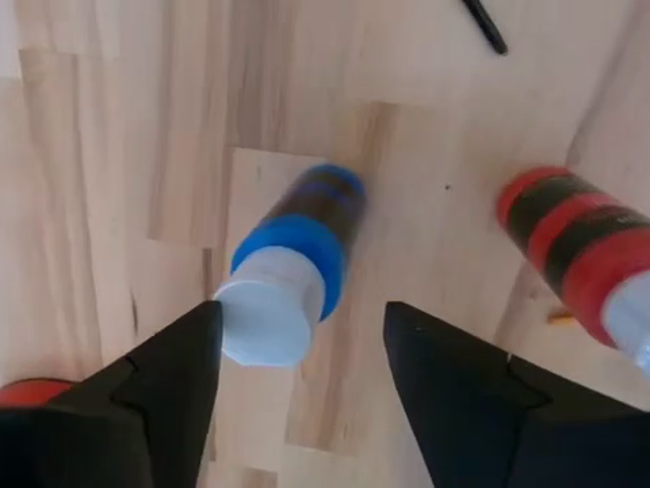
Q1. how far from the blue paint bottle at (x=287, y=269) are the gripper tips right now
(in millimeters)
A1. 15 millimeters

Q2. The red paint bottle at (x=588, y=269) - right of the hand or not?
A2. yes

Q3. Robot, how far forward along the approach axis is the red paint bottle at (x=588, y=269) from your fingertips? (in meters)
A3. 0.017 meters

